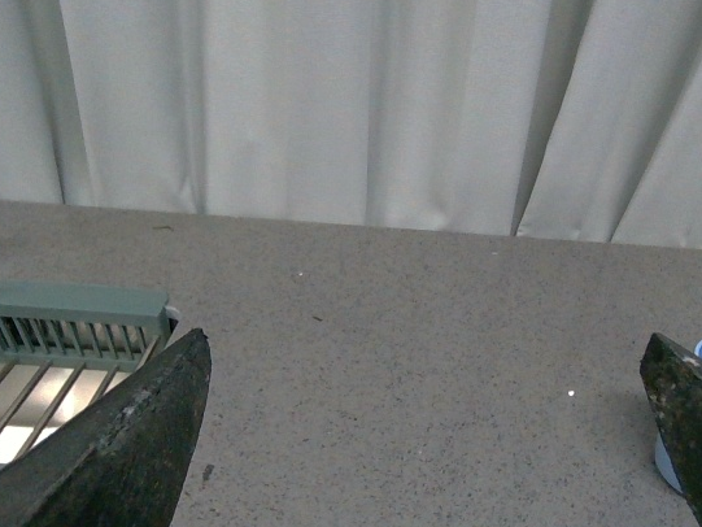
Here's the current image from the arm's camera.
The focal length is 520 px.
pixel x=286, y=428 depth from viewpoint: 16.1 inches
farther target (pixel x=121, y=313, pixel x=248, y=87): Pixel x=248, y=87
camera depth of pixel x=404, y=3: 20.5 inches
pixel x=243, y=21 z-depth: 21.1 inches
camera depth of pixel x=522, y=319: 20.7 inches
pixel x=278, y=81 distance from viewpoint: 22.4 inches
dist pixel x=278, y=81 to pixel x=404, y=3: 6.2 inches
